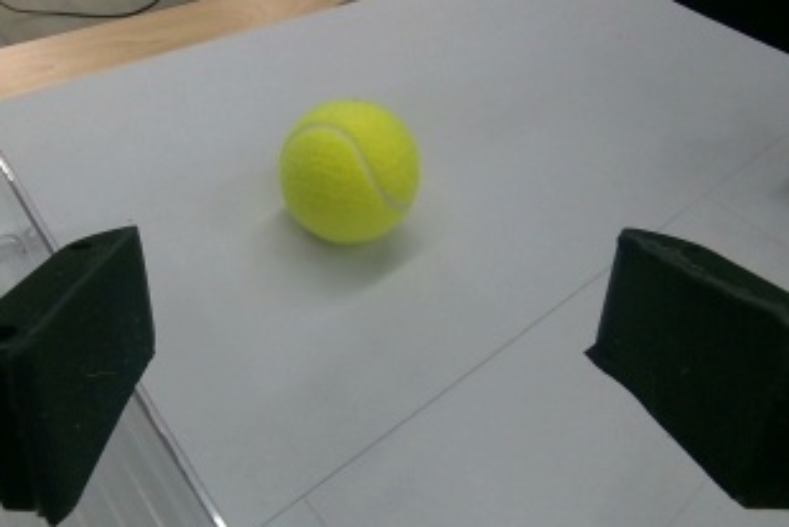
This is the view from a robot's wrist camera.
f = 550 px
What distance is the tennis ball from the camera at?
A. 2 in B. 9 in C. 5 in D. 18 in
B
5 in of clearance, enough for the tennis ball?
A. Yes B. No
A
